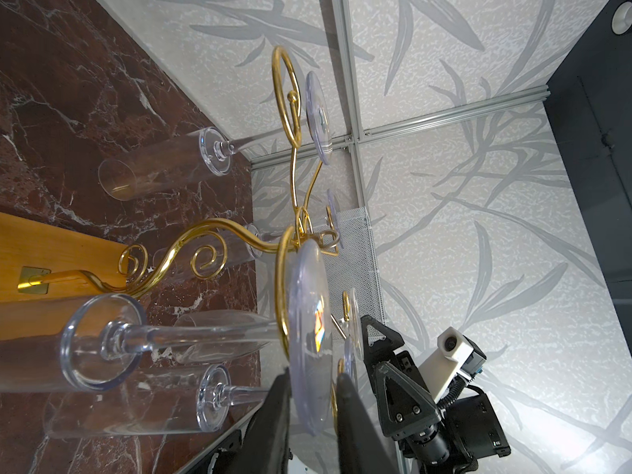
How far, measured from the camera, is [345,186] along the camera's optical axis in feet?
2.991

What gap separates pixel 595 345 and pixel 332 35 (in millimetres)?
945

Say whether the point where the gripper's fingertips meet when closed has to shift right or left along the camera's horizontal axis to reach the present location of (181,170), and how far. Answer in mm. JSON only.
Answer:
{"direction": "left", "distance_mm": 133}

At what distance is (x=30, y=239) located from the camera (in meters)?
0.279

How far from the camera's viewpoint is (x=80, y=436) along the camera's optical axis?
31.4 centimetres

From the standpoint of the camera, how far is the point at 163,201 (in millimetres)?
503

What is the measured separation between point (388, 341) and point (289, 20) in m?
0.598

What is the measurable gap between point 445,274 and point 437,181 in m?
0.273

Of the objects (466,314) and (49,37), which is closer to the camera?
(49,37)

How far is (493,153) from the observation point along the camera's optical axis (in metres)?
0.823

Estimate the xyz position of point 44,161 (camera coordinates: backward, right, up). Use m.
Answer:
(-0.320, -0.333, 0.087)

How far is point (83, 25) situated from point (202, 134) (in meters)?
0.349

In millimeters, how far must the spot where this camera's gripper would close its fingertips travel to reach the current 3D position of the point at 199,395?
142

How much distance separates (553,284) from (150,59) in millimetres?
1084

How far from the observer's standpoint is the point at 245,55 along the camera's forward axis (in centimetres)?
59.7

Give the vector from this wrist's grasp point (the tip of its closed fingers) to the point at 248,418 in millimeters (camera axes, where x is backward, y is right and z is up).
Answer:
(-571, -168, -373)

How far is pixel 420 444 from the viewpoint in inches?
14.23

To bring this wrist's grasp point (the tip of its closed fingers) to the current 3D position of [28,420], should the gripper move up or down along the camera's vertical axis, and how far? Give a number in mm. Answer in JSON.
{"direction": "down", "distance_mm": 127}

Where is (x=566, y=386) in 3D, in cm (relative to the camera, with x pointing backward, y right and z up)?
(-67.3, 62.6, -35.0)

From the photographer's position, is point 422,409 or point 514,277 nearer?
point 422,409

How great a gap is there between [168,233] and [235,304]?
0.270 metres

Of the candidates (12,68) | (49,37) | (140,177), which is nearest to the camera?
(140,177)

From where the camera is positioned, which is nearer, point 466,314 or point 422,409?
point 422,409

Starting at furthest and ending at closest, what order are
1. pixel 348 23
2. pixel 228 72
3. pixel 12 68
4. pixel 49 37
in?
1. pixel 228 72
2. pixel 348 23
3. pixel 49 37
4. pixel 12 68

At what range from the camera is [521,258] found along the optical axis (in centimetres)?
75.1

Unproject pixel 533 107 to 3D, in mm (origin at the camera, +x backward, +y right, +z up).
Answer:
(-821, 666, 372)

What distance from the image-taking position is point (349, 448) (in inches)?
2.49
